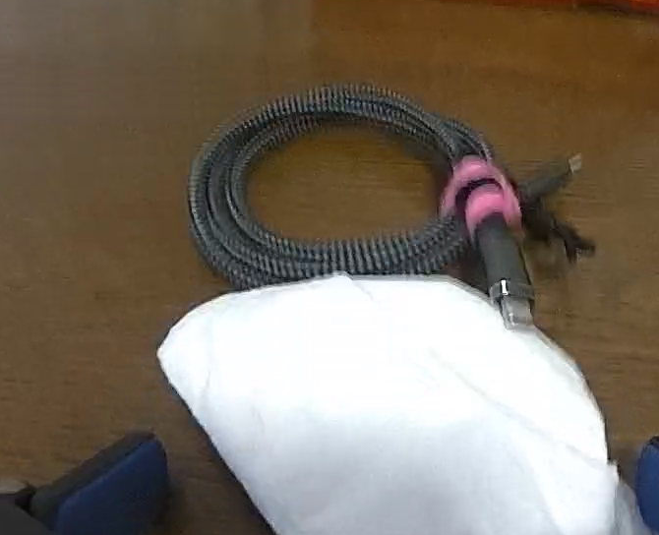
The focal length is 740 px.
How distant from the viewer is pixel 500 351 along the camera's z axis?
153 mm

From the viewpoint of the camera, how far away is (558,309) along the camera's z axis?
0.194 meters

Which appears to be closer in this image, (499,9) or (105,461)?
(105,461)

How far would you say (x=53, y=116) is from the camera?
0.279m

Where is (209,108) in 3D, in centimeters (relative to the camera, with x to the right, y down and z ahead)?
(-4.7, -6.1, 27.6)

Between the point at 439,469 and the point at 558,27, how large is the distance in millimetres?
259

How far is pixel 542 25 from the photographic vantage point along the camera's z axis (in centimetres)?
32.5

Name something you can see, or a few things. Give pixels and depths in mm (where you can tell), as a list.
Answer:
- white pouch (408,453): 134 mm
- coiled cable (330,190)

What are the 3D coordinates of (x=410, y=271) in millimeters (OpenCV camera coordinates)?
(21, 1, 193)

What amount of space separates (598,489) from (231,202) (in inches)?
5.39

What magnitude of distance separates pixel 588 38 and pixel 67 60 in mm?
242

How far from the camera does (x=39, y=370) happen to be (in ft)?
0.607

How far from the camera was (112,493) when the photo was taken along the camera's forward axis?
12.2 cm

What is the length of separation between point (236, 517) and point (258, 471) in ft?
0.055

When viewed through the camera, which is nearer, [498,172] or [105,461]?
[105,461]

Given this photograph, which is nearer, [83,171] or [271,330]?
[271,330]

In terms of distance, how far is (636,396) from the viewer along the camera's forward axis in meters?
0.171

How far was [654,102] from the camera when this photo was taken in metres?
0.272
